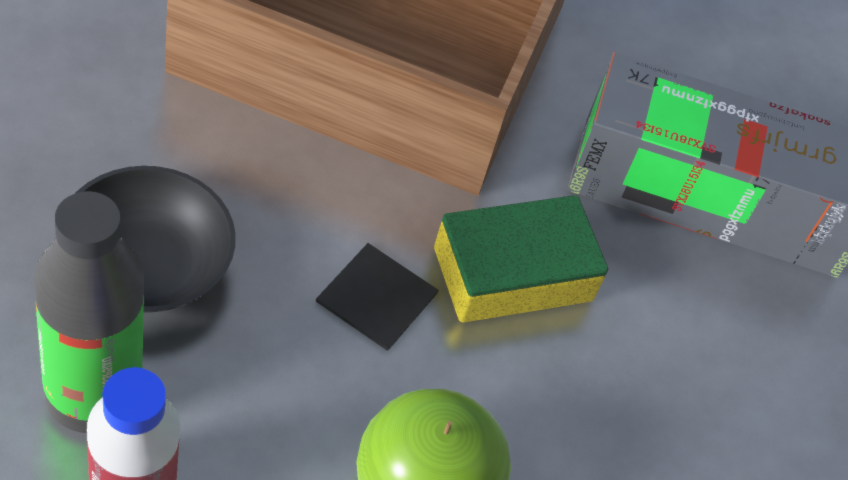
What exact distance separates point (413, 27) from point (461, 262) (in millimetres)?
220

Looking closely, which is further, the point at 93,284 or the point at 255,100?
the point at 255,100

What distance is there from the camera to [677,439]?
881 millimetres

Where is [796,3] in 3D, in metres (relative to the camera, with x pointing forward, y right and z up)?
(1.114, 0.278, 0.177)

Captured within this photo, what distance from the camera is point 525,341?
903 millimetres

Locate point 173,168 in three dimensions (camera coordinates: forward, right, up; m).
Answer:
(0.933, -0.157, 0.045)

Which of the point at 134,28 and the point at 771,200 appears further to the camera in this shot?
the point at 134,28

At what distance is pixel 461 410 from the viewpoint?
78.3 centimetres

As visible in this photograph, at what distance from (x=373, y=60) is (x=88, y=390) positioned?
0.26 meters

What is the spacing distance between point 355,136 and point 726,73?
0.28 m

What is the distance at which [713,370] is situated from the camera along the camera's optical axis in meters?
0.91

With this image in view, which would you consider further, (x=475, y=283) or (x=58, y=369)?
(x=475, y=283)

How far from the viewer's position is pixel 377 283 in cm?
90.5

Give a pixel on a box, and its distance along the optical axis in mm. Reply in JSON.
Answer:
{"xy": [717, 164], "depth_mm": 917}

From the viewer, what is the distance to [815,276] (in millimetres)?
968

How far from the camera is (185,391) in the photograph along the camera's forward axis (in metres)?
0.85

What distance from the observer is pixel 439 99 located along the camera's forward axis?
904mm

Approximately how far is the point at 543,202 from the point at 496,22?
0.600 feet
